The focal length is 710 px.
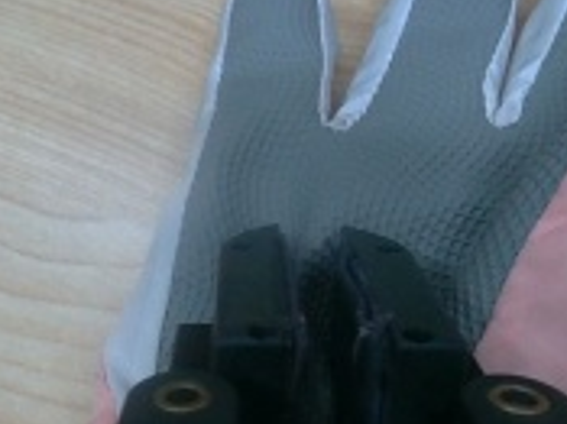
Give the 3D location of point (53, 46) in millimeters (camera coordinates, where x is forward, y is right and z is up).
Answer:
(170, -56, 40)

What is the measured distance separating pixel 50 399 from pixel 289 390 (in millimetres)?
73

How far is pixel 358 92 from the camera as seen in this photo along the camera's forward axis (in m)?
0.114

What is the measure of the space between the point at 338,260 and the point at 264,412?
27 millimetres

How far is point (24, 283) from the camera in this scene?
140 millimetres

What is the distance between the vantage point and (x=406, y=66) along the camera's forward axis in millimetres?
112

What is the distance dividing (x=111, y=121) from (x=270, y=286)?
0.296 ft

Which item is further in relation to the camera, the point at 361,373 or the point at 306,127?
the point at 306,127

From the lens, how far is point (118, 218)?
146 millimetres

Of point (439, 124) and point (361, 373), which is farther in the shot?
point (439, 124)

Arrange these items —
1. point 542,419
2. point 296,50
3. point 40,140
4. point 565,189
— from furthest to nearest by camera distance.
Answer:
point 40,140 > point 296,50 > point 565,189 > point 542,419

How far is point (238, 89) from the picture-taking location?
0.117 metres

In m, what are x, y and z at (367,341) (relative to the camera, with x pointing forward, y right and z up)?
(0.077, 0.009, -0.014)

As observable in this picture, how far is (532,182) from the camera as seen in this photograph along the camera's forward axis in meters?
0.101

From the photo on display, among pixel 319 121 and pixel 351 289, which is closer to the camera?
pixel 351 289

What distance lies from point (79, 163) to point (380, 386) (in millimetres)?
101

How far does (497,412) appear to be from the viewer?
6.7 cm

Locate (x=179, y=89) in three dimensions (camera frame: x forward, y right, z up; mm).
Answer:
(161, -24, 28)

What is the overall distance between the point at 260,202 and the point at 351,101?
2.5 cm

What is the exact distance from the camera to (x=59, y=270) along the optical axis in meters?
0.141

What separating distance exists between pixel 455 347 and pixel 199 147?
0.185 feet

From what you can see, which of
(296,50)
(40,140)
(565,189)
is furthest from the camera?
(40,140)

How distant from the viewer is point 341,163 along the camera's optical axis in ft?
0.340
